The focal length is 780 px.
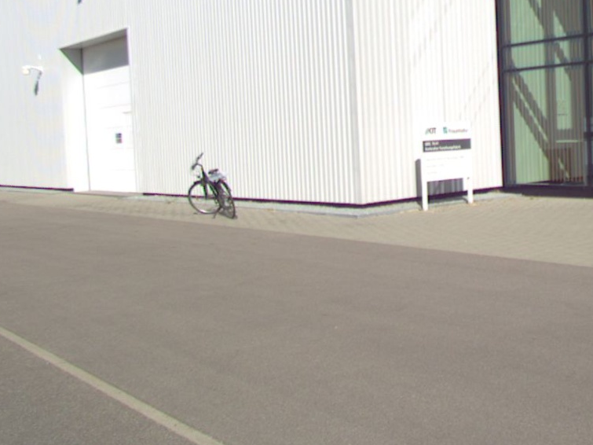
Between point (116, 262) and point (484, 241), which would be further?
point (116, 262)

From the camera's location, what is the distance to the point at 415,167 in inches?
572

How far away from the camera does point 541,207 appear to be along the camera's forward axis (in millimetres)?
12972

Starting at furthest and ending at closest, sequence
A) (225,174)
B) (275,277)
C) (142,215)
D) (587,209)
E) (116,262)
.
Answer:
(142,215) → (225,174) → (587,209) → (116,262) → (275,277)

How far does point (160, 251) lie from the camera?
11100mm

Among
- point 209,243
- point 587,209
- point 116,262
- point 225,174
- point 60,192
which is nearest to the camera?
point 116,262

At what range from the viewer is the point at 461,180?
15.2m

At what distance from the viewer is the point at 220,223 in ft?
45.4

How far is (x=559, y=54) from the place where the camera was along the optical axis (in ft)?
55.5

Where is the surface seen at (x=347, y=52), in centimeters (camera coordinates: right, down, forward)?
(92, -292, 1369)

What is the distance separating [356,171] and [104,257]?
476cm

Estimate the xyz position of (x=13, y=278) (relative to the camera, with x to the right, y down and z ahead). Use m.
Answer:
(-3.26, 0.62, 9.86)

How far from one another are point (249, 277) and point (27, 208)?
13524 mm

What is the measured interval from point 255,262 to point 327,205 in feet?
18.4

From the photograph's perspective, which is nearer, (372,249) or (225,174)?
(372,249)

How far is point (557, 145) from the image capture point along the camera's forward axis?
14.8 m

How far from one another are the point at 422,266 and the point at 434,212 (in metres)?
4.89

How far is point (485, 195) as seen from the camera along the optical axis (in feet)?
50.8

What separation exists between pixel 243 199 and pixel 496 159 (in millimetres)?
5490

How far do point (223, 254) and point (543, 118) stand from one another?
9247mm

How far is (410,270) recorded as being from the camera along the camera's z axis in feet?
26.8

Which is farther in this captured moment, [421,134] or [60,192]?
[60,192]

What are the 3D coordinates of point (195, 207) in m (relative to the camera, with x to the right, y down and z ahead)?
(-1.86, -0.30, 15.32)
